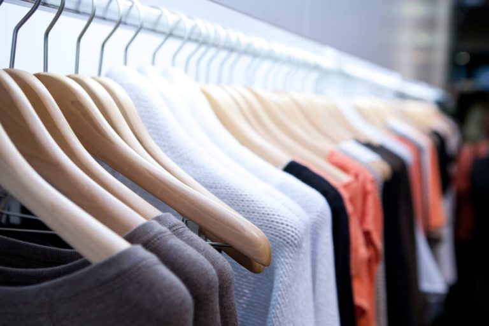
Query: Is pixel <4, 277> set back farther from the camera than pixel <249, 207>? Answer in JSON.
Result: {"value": false}
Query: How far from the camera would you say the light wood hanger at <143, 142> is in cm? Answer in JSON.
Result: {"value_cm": 76.6}
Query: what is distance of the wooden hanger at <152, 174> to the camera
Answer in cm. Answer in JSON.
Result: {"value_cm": 71.1}
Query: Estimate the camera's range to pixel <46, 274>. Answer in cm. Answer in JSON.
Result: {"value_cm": 66.1}
